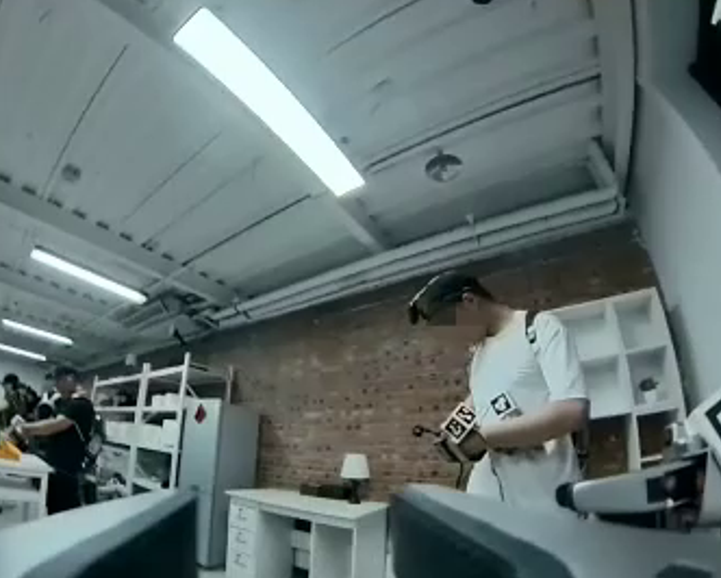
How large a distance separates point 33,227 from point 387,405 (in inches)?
154.26

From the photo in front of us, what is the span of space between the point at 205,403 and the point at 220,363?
1.116m

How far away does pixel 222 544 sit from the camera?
88.77 inches

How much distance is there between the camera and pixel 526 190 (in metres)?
2.599

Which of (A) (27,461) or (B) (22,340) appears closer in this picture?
(A) (27,461)

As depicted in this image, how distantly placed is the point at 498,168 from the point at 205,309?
11.324 ft

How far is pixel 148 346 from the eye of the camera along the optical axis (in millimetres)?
4825

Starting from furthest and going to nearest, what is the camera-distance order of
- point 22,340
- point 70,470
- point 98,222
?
point 22,340 > point 98,222 > point 70,470

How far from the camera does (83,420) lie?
1.931m

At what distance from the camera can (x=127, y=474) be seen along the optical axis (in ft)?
9.799

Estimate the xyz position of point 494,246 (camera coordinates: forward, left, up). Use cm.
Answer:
(253.0, -102.9, 33.1)

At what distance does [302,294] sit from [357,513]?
1.992m

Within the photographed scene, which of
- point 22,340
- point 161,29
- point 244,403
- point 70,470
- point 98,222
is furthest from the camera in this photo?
point 22,340

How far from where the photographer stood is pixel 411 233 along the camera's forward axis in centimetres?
306.8

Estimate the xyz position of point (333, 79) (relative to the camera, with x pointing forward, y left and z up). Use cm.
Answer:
(171.9, 11.5, 118.6)

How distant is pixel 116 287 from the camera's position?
2812 millimetres

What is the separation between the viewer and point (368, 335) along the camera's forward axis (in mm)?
3006

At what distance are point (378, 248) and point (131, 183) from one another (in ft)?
7.019

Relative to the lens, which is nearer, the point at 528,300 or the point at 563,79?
the point at 563,79

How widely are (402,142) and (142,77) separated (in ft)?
5.450

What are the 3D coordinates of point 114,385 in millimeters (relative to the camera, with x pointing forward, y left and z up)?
(4214, 3933, -1527)

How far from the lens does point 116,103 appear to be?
1572mm

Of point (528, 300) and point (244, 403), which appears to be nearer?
point (528, 300)
